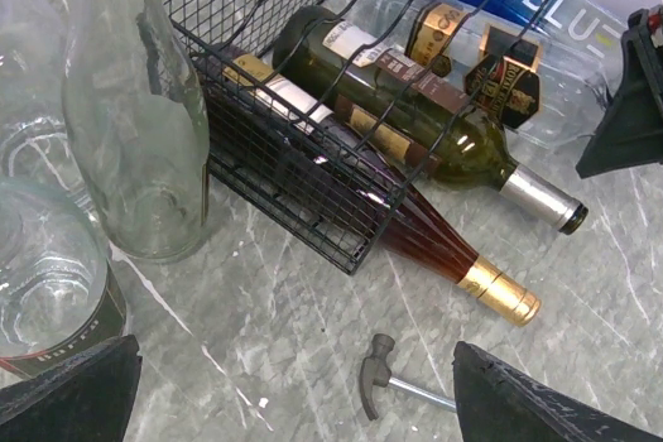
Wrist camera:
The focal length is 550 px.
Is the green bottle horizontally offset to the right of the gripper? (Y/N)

Y.

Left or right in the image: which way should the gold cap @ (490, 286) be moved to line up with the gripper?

left

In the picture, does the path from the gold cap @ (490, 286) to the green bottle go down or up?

up

